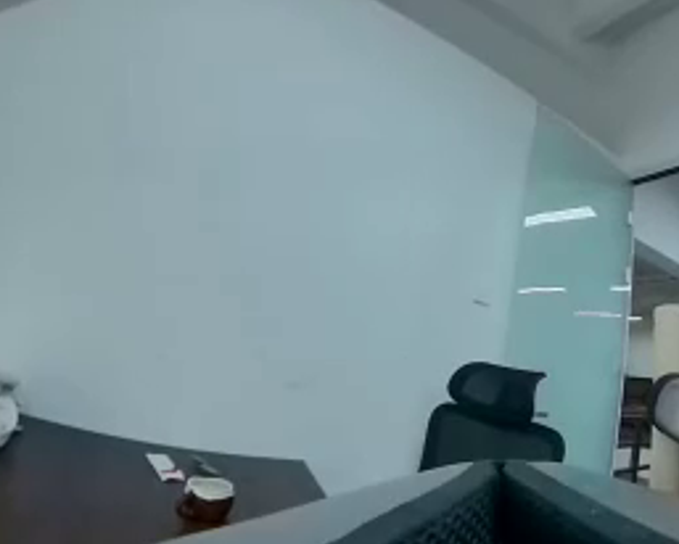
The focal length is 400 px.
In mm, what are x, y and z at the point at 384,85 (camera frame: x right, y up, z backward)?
(161, 831, -1715)

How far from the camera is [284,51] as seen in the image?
1594 millimetres

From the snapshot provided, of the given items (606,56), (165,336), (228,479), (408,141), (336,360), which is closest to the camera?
(228,479)

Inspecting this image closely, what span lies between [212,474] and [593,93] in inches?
134.85

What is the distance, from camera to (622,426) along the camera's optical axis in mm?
1923

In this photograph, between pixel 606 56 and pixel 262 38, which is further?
pixel 606 56

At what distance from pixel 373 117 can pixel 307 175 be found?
0.403m

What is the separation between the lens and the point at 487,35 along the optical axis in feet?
7.500

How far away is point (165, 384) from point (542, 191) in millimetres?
1847

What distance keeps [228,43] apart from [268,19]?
0.674 ft

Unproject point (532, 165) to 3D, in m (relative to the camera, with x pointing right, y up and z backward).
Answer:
(0.937, 0.557, -1.804)

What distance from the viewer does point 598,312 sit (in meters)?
1.905

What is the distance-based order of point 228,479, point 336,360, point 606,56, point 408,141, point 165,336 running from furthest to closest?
point 606,56, point 408,141, point 336,360, point 165,336, point 228,479

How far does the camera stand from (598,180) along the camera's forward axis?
6.513 ft

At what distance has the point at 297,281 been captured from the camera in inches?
59.06

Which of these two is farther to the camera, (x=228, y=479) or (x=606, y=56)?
(x=606, y=56)

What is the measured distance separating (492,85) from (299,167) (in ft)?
3.852

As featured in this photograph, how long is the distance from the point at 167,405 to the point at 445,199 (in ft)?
4.394

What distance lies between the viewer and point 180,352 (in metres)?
1.359

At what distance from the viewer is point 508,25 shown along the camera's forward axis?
7.655ft

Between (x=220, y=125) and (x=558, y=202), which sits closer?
(x=220, y=125)

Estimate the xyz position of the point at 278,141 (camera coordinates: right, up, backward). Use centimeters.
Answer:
(-24.2, 48.7, -154.6)

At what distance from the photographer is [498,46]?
230.9cm
